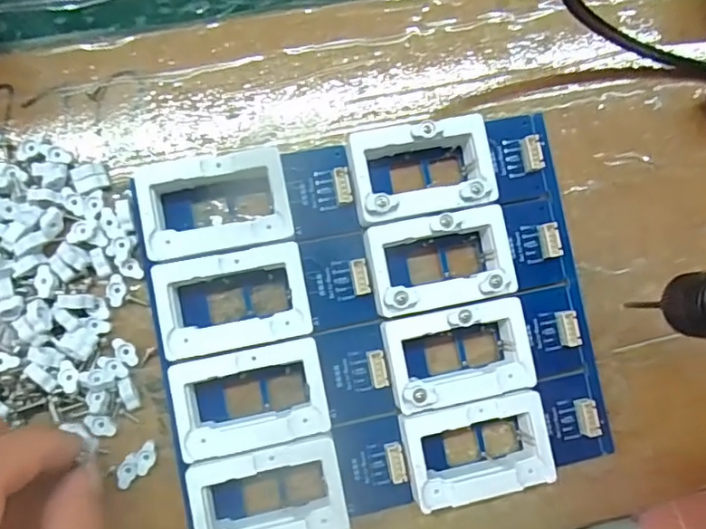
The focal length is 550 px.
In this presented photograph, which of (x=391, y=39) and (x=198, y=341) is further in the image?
(x=391, y=39)

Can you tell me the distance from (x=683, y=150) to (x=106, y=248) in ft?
0.910

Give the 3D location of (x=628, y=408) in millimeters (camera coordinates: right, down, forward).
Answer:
(131, 69, 261)

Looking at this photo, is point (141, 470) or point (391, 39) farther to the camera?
point (391, 39)

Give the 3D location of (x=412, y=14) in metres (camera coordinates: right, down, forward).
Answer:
(0.028, -0.119, 0.262)

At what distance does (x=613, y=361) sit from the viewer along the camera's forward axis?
0.261 m

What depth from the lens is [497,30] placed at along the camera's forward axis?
265mm

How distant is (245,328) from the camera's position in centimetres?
22.8

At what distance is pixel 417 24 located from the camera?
0.856ft

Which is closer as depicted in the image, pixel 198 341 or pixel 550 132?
pixel 198 341

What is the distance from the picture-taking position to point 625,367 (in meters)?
0.263

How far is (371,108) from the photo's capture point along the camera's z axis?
0.257 m

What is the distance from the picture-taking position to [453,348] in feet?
0.828

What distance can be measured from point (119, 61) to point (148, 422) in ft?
0.525

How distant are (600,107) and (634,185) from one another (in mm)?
42

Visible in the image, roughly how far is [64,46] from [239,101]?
80mm

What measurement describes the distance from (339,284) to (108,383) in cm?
10.6

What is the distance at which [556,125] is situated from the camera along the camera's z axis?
10.48 inches

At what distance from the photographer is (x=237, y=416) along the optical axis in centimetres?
24.0

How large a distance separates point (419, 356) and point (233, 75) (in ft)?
0.502

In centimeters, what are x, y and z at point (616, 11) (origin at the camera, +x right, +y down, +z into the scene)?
(13.1, -12.6, 27.3)
